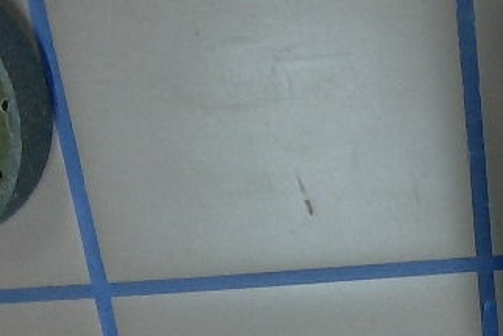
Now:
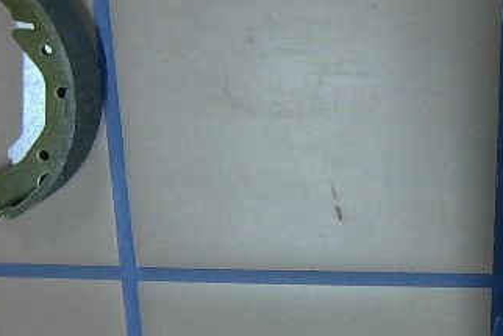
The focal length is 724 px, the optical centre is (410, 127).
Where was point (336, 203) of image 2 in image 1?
[305, 197]
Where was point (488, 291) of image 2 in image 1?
[473, 275]
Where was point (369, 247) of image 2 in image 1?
[344, 239]
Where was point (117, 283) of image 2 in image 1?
[91, 301]
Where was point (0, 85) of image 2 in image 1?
out of view
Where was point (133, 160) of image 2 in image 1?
[90, 170]
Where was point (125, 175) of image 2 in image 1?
[84, 188]
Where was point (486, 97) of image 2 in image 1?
[448, 69]
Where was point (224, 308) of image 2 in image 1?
[201, 317]
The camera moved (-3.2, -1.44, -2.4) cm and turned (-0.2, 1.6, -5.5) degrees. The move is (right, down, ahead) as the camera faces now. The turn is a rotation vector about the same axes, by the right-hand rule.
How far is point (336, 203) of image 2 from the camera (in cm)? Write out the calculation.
In image 1: (305, 197)
Lens distortion: small
With the camera's turn undone = (305, 197) rotated by (0.2, -1.6, 5.5) degrees = (278, 183)
Parallax in x = 278 - 336 = -58 px
Pixels from centre = 278 - 410 = -132 px
Depth = (focal length * move right - pixels from centre * move ahead) / parallax = (724 * (-3.2) - (-132) * (-2.4)) / (-58) = (-2316.8 - 316.8) / (-58) = -2633.6 / (-58) = 45.4 cm
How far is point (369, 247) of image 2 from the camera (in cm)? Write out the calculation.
In image 1: (344, 239)
Lens distortion: small
With the camera's turn undone = (344, 239) rotated by (0.2, -1.6, 5.5) degrees = (313, 229)
Parallax in x = 313 - 369 = -56 px
Pixels from centre = 313 - 410 = -97 px
Depth = (focal length * move right - pixels from centre * move ahead) / parallax = (724 * (-3.2) - (-97) * (-2.4)) / (-56) = (-2316.8 - 232.8) / (-56) = -2549.6 / (-56) = 45.5 cm
